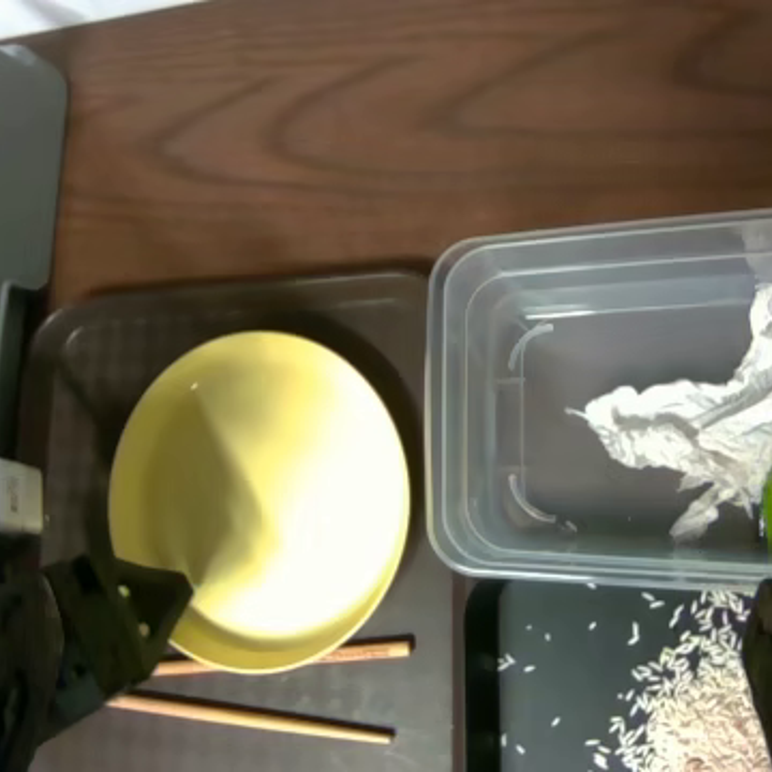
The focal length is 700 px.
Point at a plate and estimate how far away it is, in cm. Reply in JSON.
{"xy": [258, 490], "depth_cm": 40.3}
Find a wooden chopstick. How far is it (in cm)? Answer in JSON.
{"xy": [164, 706], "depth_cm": 40.0}
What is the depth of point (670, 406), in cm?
32.4
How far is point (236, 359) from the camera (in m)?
0.41
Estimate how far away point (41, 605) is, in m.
0.09
